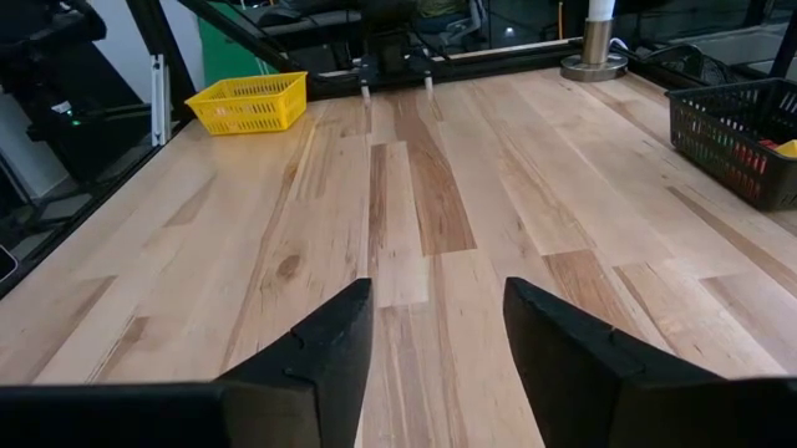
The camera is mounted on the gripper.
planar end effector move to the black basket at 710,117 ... 25.0 centimeters right, 2.3 centimeters up
